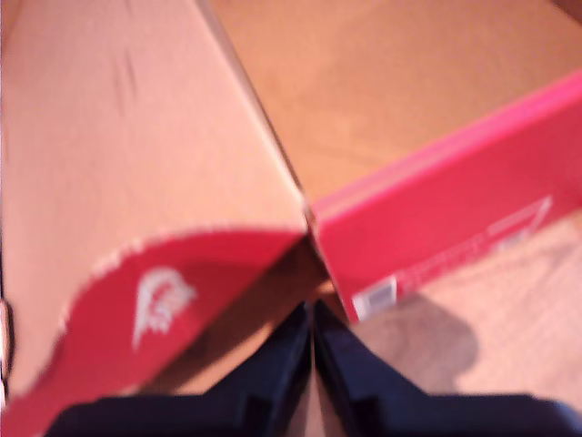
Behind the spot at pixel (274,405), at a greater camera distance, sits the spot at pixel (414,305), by 5 inches.
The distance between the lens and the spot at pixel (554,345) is 7 inches.
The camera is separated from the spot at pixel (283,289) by 9 inches.
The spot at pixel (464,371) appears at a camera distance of 7 inches.
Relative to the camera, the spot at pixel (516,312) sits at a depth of 8 inches.
